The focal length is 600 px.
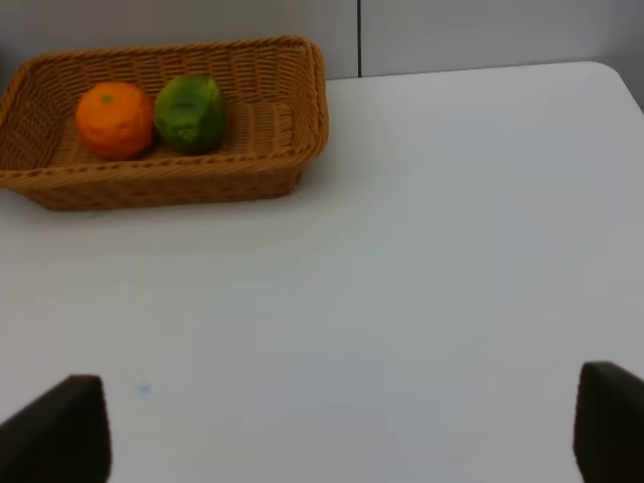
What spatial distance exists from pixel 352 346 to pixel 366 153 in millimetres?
220

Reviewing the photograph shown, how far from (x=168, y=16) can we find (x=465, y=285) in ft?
1.313

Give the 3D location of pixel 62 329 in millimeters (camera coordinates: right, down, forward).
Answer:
(-190, 62, 453)

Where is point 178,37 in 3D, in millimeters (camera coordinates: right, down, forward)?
(-146, -215, 631)

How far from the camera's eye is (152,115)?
55.4 centimetres

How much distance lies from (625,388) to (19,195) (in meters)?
0.560

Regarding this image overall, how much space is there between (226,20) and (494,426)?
46.1 cm

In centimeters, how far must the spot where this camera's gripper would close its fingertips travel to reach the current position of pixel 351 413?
28.3

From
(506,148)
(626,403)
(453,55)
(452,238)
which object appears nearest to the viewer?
(626,403)

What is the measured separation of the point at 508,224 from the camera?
499mm

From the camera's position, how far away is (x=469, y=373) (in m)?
0.407

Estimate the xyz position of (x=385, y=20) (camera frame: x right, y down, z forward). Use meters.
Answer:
(0.067, -0.229, 0.622)

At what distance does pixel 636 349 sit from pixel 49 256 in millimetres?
452

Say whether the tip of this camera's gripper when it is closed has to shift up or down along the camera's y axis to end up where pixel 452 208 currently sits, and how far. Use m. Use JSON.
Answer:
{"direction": "up", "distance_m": 0.062}

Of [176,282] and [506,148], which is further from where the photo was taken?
[506,148]

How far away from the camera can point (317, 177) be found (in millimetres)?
554

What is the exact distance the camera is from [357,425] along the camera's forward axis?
0.386 metres

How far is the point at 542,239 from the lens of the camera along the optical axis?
0.487 metres

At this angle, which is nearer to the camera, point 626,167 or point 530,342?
point 530,342

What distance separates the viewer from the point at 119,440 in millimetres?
389

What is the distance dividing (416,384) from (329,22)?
391 millimetres

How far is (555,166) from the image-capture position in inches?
21.50

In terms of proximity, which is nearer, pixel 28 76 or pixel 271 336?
pixel 271 336

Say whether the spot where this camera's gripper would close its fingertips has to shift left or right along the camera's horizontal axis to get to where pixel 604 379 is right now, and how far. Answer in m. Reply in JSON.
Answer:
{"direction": "right", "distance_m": 0.045}

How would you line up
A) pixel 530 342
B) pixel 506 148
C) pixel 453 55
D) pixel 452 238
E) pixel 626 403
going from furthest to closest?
pixel 453 55
pixel 506 148
pixel 452 238
pixel 530 342
pixel 626 403

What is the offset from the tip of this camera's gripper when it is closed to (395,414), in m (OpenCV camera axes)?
(0.044, 0.077, 0.270)

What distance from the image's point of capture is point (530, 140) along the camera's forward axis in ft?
1.887
